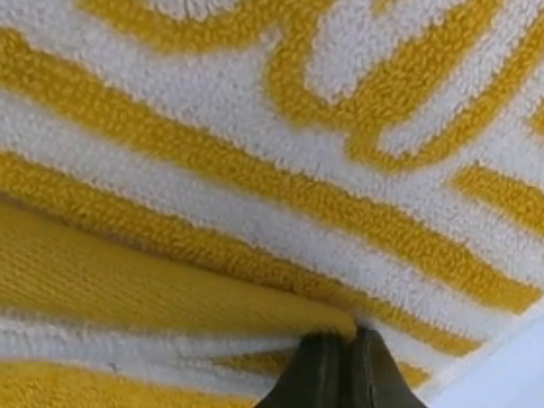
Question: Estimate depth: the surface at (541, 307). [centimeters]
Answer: About 15.7 centimeters.

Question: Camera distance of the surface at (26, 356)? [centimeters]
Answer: About 12.6 centimeters.

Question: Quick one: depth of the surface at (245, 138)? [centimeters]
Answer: About 11.1 centimeters.

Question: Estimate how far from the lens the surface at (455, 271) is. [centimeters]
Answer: About 13.8 centimeters.

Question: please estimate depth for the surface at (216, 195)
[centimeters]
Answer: About 11.7 centimeters.

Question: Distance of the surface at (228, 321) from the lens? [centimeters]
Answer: About 13.4 centimeters.

